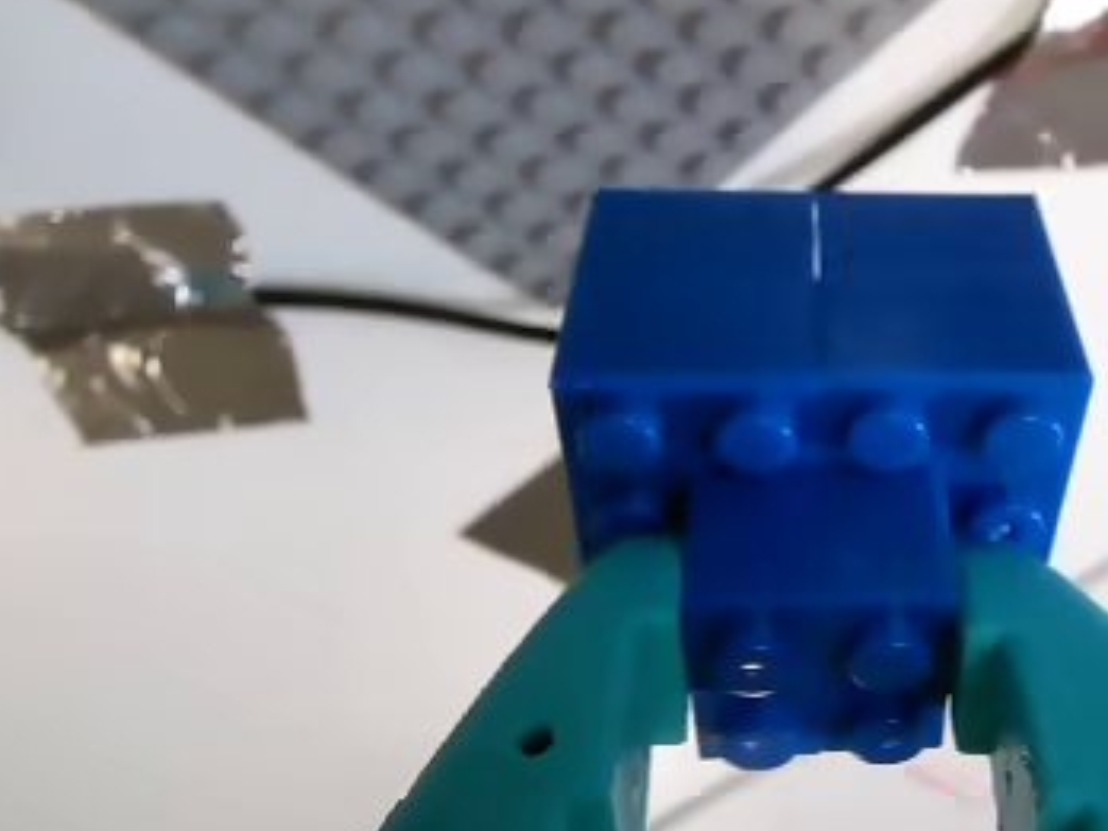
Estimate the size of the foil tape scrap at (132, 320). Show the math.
Physical span ≈ 3.4 cm
Endpoints: (13, 334), (260, 306)
Span in pixels = √((260 - 13)² + (334 - 306)²) = 249 px
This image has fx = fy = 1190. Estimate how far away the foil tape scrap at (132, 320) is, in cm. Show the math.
Depth = focal length · physical span / span in pixels = 1190 · 3.4 / 249 = 16.2 cm
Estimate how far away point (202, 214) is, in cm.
16.0
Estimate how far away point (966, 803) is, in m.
0.30
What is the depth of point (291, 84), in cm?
15.1
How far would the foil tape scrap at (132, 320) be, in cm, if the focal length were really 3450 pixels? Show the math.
Depth = focal length · physical span / span in pixels = 3450 · 3.4 / 249 = 47.1 cm
